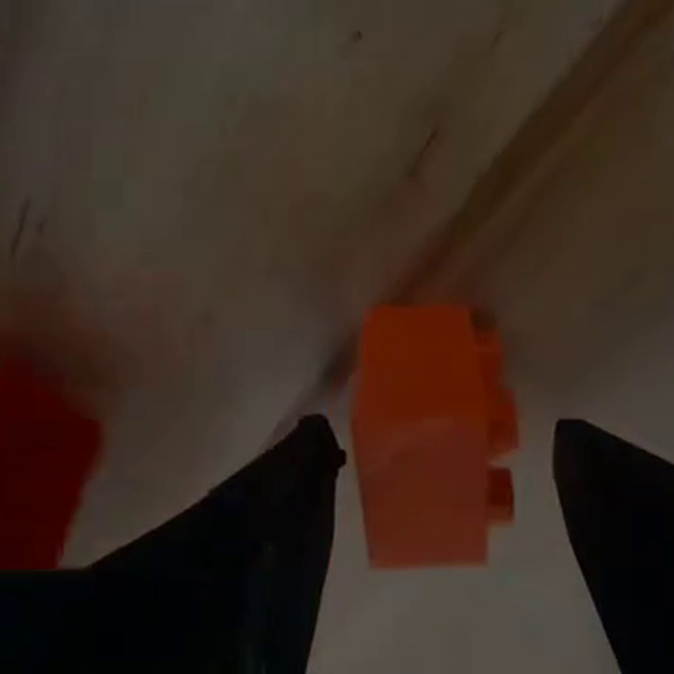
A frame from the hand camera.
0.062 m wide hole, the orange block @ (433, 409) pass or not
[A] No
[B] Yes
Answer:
[B] Yes
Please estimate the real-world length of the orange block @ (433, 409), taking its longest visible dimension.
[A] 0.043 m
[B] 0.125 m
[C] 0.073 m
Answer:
[A] 0.043 m
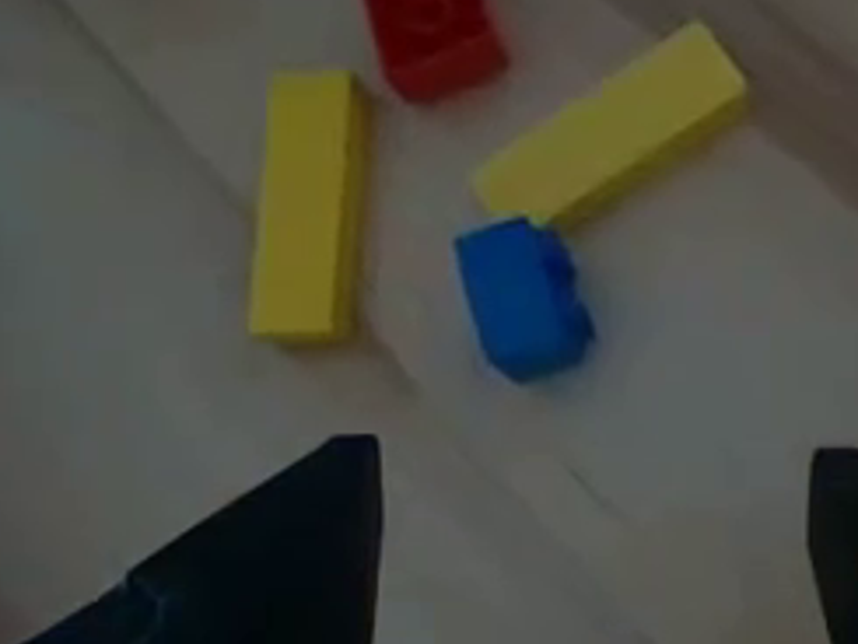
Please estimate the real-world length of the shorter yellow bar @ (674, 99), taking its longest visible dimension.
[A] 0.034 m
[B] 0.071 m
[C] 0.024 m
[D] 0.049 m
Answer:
[B] 0.071 m
